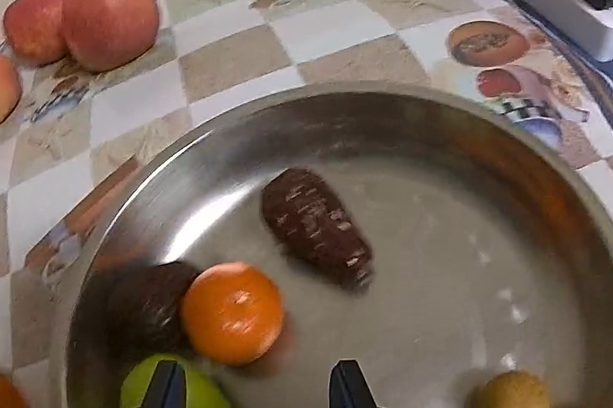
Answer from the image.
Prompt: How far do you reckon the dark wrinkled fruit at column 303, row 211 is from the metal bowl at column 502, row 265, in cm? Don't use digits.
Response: Nine centimetres.

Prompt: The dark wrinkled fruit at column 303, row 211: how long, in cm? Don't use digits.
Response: Six centimetres.

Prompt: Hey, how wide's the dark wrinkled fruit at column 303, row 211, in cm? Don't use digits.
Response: Three centimetres.

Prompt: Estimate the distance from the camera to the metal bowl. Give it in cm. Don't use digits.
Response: Eighteen centimetres.

